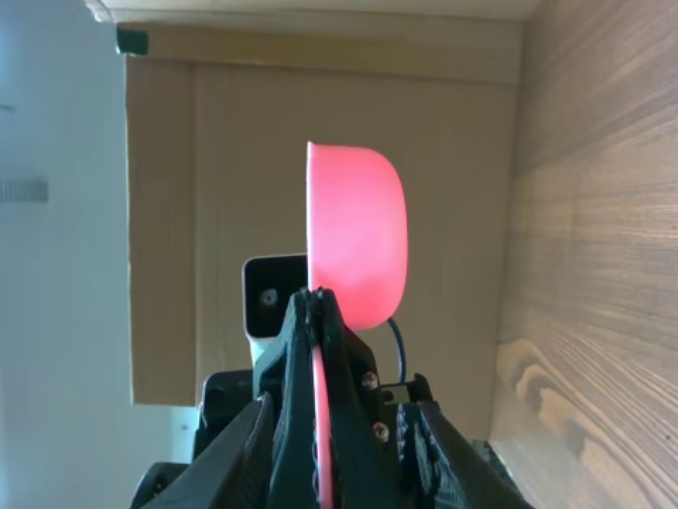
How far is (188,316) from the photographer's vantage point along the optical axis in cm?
88.3

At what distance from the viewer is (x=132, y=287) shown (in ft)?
2.86

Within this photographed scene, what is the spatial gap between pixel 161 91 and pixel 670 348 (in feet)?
2.75

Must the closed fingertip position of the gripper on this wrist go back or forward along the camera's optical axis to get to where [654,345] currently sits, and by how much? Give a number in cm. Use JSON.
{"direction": "forward", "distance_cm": 33.0}

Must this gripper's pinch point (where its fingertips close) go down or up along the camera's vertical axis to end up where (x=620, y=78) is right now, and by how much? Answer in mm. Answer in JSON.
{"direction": "up", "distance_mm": 231}

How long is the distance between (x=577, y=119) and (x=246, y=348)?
2.230 ft

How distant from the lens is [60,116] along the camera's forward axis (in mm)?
2204

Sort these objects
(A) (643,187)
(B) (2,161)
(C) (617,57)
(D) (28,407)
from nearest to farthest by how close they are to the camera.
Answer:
(A) (643,187)
(C) (617,57)
(B) (2,161)
(D) (28,407)

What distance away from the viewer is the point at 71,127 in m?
2.21

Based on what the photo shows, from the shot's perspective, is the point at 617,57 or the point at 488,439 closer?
the point at 617,57

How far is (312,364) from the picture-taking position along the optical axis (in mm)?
121

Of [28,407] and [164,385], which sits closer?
[164,385]

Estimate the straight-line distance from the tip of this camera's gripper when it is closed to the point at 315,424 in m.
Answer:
0.02

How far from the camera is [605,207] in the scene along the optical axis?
0.52 metres

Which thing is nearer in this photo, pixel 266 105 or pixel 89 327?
pixel 266 105

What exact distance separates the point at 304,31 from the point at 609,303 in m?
0.65

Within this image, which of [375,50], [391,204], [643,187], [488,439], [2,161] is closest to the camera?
[391,204]

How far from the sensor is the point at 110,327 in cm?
234.4

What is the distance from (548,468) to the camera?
63.2 centimetres

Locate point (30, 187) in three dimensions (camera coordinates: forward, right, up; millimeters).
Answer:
(2243, -1516, 330)

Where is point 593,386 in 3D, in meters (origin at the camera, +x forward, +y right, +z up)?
(0.527, 0.297, -0.154)

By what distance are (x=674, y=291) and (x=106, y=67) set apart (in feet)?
8.03

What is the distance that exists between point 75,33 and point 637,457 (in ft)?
8.59

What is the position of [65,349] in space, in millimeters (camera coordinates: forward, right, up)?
(2353, -1407, -491)

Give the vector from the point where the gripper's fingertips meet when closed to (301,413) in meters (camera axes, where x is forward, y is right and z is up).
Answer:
(0.019, -0.010, -0.005)

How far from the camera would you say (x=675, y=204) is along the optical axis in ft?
1.33

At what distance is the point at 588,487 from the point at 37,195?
253.6cm
